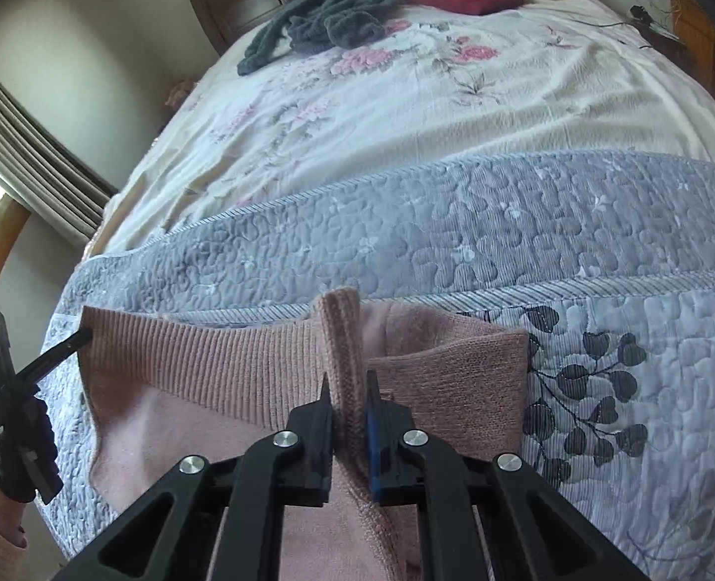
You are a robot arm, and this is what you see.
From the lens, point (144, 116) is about 1.201 meters away.
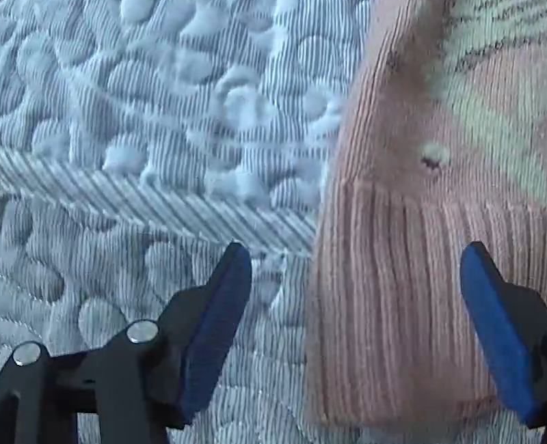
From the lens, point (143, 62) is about 0.159 meters away.
